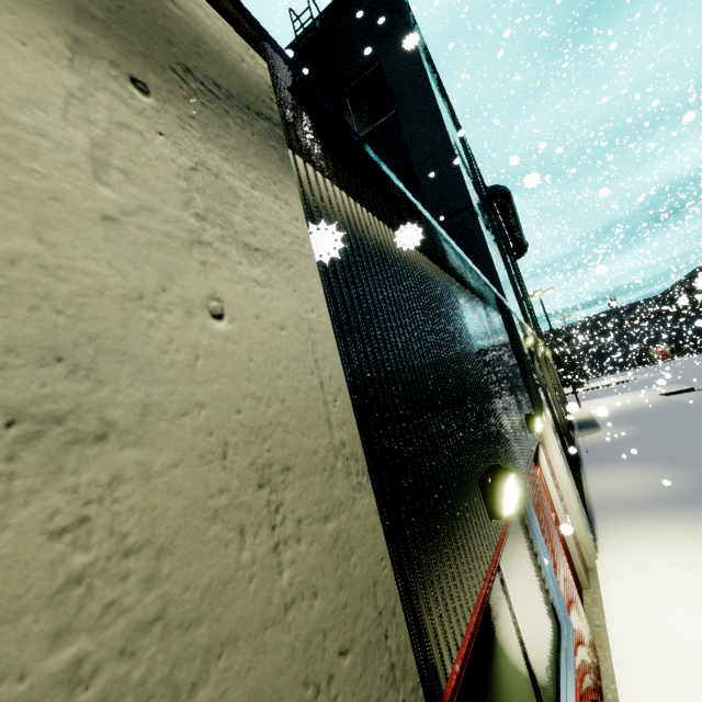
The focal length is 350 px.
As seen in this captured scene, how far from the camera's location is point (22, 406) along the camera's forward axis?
1.38 feet

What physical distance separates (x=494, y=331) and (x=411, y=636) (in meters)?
5.14

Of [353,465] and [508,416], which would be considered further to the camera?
[508,416]

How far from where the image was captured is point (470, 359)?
358cm

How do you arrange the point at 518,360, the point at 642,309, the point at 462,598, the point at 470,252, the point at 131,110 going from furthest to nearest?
1. the point at 642,309
2. the point at 470,252
3. the point at 518,360
4. the point at 462,598
5. the point at 131,110

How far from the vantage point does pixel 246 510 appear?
0.63 metres

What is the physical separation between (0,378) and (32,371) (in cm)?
3

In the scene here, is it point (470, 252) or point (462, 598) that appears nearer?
point (462, 598)

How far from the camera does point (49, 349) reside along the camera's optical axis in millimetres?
462

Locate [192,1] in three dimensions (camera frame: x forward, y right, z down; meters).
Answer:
(0.99, -0.45, -0.99)

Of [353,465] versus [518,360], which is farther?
[518,360]

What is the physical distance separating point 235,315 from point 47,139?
0.40m

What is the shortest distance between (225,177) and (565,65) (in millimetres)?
19676

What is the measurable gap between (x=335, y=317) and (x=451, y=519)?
4.26 ft

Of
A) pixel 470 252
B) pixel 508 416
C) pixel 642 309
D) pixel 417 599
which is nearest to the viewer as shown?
pixel 417 599

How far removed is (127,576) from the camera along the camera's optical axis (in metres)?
0.46

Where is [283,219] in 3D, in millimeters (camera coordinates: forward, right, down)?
(1038, -200, -388)

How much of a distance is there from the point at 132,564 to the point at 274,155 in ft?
3.65

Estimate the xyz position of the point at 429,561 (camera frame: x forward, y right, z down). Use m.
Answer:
(1.58, 0.35, 0.94)

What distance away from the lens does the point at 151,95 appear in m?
0.75

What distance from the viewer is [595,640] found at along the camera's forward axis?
4785 mm

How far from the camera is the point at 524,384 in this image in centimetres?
713

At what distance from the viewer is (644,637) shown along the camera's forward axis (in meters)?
4.44
